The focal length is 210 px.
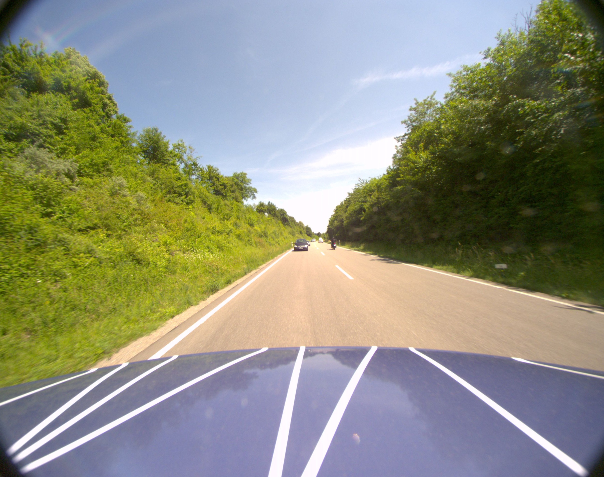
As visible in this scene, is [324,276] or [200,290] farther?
[324,276]

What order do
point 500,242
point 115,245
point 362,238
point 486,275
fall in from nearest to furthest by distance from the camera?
1. point 486,275
2. point 115,245
3. point 500,242
4. point 362,238

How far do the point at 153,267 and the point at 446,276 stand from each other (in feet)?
41.7

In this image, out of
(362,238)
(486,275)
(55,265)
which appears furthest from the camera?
(362,238)

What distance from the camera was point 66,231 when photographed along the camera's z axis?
8554mm

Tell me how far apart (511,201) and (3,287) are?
1899 centimetres

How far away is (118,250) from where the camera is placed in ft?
28.3

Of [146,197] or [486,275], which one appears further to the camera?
[146,197]

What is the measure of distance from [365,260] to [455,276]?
6835mm

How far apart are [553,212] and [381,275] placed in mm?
7634

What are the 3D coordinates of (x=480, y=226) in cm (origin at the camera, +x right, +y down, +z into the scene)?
(1094, -87, 1306)

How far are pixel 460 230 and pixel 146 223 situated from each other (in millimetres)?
20515

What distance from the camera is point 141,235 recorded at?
12131 millimetres

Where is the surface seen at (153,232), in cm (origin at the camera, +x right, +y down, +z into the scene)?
(-1008, -55, 1428)

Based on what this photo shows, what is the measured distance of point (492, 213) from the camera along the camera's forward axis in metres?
12.1

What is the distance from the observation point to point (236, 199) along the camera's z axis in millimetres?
59990

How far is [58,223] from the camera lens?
8669 mm

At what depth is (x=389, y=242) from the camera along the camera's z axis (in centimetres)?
2693

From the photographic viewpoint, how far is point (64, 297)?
18.8ft

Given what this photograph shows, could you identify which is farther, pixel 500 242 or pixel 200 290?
pixel 500 242

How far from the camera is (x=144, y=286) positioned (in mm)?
7903

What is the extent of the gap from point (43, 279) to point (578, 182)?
1834cm

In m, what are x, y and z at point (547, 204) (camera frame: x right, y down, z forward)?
(10.58, -1.56, 9.18)
